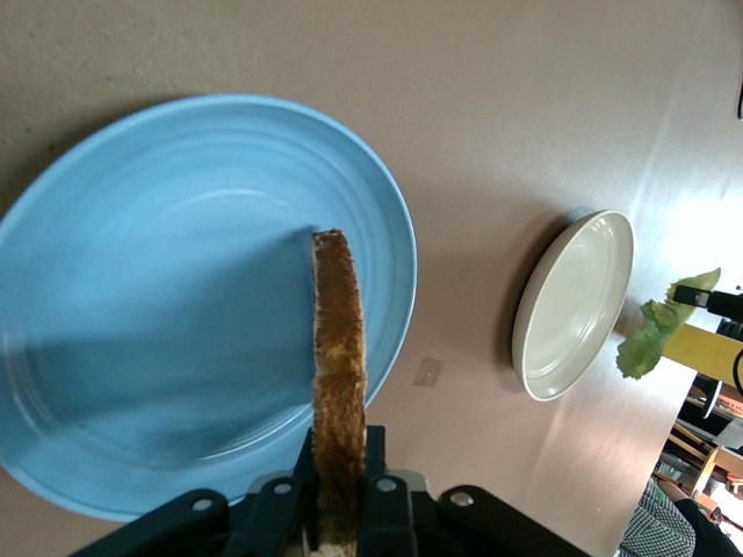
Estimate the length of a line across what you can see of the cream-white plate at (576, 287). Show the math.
Actual size: about 19.1 cm
Opposite edges: (530, 395), (612, 211)
Apparent size = sqrt((612 - 530)^2 + (395 - 211)^2) = 201 px
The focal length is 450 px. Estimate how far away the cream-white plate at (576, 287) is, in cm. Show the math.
Distance from the camera = focal length * actual size / apparent size = 450 * 19.1 / 201 = 42.8 cm
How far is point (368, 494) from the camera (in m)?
0.11
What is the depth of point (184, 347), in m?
0.21
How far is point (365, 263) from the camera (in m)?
0.26
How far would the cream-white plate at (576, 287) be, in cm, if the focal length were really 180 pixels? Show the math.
Distance from the camera = focal length * actual size / apparent size = 180 * 19.1 / 201 = 17.1 cm
